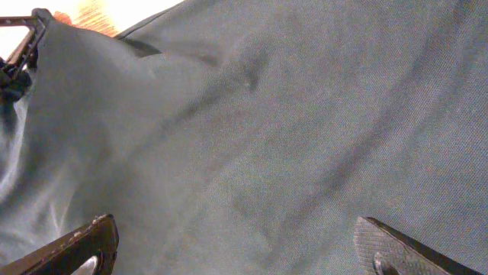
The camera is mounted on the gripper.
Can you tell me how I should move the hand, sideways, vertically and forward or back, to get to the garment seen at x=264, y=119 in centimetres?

1.7 centimetres to the right; 0.7 centimetres up; 10.1 centimetres forward

